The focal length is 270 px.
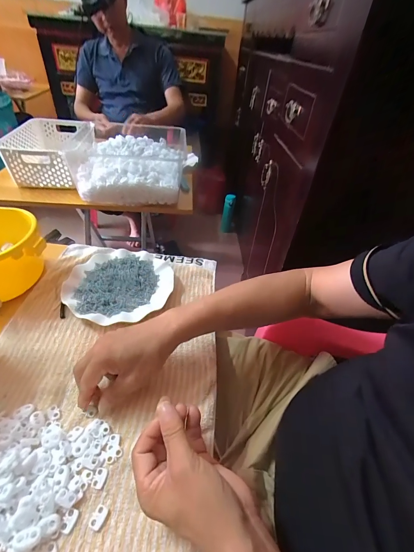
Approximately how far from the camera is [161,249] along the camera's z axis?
1.473m

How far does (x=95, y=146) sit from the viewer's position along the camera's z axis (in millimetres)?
805

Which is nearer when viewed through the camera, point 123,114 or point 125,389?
point 125,389

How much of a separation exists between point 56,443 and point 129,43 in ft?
5.102

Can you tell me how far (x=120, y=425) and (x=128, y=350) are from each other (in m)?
0.099

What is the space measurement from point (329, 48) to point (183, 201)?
1.637 ft

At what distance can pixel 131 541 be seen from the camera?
25.7 cm

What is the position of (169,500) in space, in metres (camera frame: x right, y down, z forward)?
(-0.032, 0.191, 0.230)

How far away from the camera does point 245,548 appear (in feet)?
0.668

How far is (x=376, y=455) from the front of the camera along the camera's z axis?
0.253 metres

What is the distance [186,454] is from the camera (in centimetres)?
24.0

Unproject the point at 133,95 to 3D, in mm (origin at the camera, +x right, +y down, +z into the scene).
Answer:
(-401, -988, 1472)

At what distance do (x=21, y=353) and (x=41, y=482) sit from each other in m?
0.182

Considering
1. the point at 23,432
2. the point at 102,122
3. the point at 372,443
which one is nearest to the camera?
the point at 372,443

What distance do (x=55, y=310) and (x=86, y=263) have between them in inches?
4.20

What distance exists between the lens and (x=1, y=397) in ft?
1.121

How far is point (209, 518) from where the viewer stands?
212mm

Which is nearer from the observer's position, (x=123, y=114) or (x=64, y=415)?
(x=64, y=415)

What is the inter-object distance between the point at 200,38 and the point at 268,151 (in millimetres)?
988

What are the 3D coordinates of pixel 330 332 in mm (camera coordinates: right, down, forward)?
(231, 106, 502)

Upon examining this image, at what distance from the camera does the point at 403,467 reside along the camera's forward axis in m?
0.228

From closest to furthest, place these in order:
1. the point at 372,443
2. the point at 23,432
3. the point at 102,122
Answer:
the point at 372,443 → the point at 23,432 → the point at 102,122
